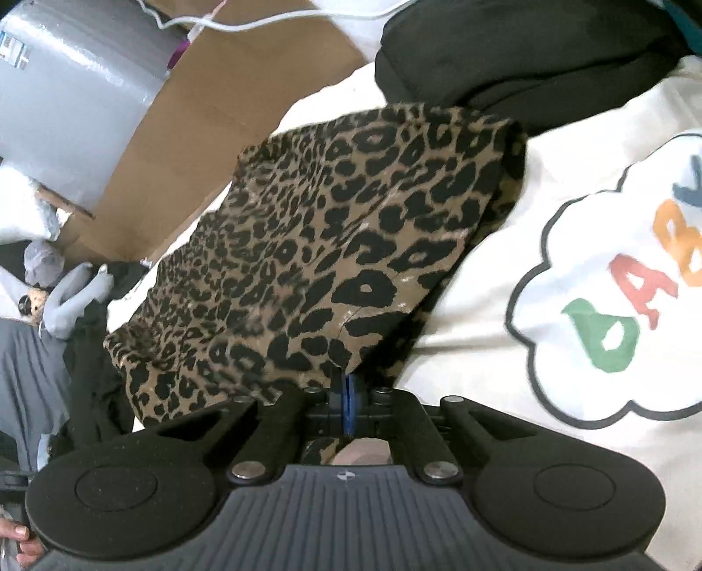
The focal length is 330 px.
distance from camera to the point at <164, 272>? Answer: 18 in
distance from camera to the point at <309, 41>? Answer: 13 in
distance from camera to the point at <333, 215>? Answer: 9 in
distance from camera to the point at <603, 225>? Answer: 5 in
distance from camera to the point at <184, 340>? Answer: 12 in
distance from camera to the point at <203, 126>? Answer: 18 in
